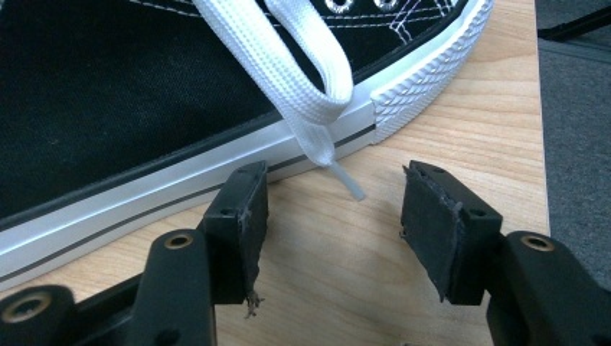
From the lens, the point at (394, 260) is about 10.4 centimeters away.
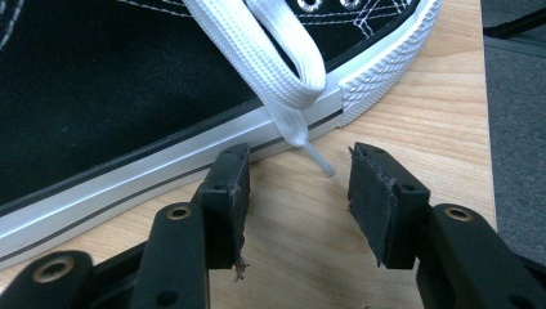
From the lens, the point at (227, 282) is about 9.8 centimeters away.
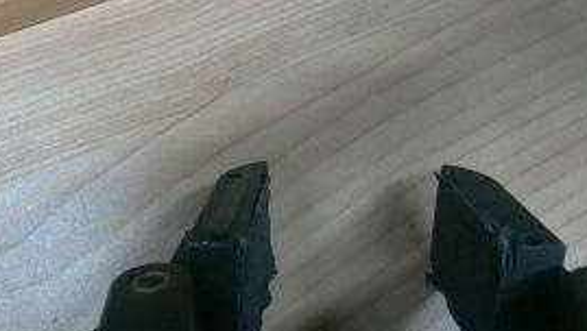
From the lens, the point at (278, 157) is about 12.0 centimeters away.
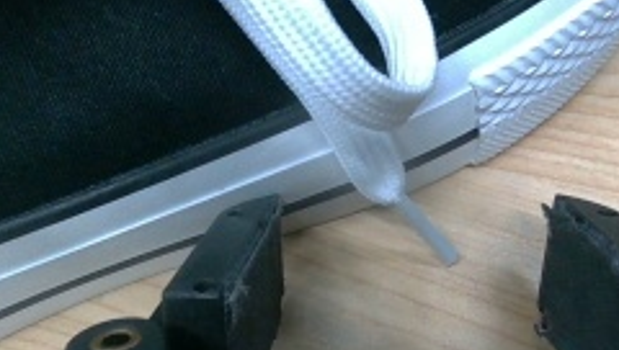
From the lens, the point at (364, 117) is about 8.0 centimeters away.
